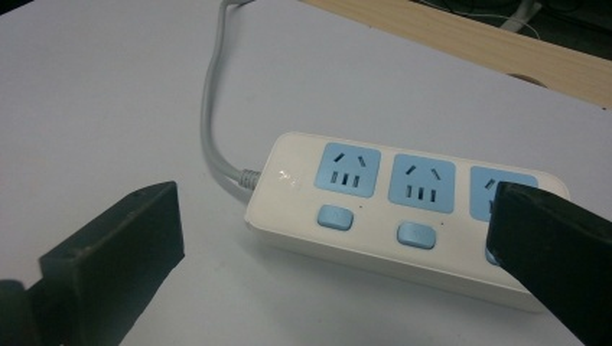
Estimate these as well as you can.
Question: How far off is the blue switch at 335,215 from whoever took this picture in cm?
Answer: 16.7 centimeters or so.

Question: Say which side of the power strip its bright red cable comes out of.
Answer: The cable is grey, not bright red, and it comes out of the left end of the power strip.

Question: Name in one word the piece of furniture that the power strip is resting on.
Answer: table

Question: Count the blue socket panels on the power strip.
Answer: three socket panels

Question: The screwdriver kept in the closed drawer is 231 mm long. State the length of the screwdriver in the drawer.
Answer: The screwdriver is 231 mm long.

